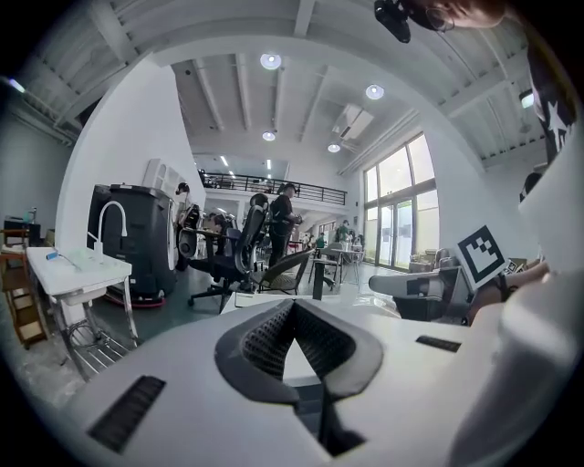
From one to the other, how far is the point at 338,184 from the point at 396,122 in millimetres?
3765

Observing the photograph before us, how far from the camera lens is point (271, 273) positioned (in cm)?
90.3

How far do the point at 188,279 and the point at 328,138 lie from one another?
7177 millimetres

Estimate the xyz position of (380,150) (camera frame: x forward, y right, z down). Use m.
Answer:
(4.273, 3.415, -3.184)

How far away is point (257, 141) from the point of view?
5694 mm

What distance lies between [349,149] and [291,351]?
22.312 ft

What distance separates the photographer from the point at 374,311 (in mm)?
466

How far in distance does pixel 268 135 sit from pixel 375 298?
19.887ft

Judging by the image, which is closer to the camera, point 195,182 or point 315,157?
point 195,182

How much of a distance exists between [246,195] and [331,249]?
15.757 feet

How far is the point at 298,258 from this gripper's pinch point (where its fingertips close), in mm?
842

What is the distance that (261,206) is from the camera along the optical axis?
1.270m

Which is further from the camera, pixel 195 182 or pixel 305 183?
pixel 305 183

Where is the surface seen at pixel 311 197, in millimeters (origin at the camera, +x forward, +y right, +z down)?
(6382, 946, -1689)

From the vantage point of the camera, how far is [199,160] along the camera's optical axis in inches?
227.76

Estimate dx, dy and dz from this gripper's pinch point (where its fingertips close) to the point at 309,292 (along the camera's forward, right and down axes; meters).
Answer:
(1.787, 0.254, 0.807)

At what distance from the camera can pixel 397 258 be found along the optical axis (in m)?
3.905

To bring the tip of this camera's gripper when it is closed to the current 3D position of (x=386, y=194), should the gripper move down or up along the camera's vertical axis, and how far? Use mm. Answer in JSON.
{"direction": "up", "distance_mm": 1506}

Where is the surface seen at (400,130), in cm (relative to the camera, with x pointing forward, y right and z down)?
(325.8, 362.0, -342.1)

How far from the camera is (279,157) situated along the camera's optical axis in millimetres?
5976

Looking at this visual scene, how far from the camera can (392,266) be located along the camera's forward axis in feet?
13.144

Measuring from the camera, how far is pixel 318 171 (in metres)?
6.292

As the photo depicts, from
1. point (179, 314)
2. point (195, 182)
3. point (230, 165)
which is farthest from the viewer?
point (230, 165)

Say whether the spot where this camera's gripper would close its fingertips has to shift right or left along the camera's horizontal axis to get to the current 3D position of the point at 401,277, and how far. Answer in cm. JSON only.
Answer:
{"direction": "right", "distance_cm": 13.5}

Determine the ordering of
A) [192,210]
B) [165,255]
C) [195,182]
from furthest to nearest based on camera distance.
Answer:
1. [195,182]
2. [192,210]
3. [165,255]

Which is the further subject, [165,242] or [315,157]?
[315,157]

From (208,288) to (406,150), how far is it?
6329 mm
